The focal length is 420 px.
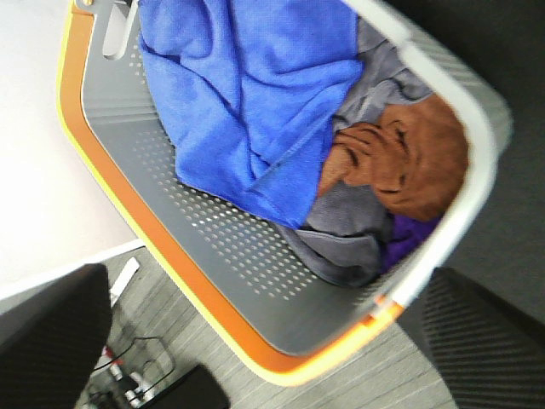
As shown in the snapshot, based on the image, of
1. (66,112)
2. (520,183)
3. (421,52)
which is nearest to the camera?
(421,52)

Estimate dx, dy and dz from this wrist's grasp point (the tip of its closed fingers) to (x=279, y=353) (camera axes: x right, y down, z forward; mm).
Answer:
(7, 96, 201)

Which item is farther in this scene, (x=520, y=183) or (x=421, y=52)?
(x=520, y=183)

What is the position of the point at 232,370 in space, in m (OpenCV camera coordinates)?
(-0.161, 0.781, 1.792)

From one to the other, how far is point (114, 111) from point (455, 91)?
0.381 metres

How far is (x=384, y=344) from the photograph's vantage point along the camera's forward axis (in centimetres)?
131.7

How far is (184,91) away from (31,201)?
0.608 ft

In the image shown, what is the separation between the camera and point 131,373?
2331 mm

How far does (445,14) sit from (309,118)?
0.496 ft

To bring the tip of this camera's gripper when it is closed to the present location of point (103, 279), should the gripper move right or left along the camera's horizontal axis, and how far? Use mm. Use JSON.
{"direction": "left", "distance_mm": 45}

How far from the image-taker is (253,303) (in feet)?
1.221

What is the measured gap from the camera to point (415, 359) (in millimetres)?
1263

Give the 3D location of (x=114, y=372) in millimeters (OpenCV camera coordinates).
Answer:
(-867, 1037, 2354)

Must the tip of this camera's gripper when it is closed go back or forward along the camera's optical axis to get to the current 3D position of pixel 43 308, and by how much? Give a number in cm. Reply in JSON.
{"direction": "back", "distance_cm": 3.2}

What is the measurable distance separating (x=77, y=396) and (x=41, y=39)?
56.8cm

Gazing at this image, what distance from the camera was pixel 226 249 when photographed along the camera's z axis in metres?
0.415

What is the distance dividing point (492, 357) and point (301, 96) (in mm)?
341

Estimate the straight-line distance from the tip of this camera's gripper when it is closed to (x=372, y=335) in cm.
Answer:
17.1

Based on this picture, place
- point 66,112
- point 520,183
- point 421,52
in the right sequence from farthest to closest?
1. point 66,112
2. point 520,183
3. point 421,52

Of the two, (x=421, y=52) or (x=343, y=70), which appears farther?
(x=343, y=70)

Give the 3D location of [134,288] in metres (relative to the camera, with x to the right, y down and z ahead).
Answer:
(-0.697, 0.523, 2.155)

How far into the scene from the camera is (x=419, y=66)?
0.220m

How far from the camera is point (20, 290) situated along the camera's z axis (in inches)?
14.35

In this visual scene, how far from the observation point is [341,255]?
412 mm

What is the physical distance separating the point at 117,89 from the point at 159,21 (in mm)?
114

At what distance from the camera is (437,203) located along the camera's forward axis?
372mm

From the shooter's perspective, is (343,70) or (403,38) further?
(343,70)
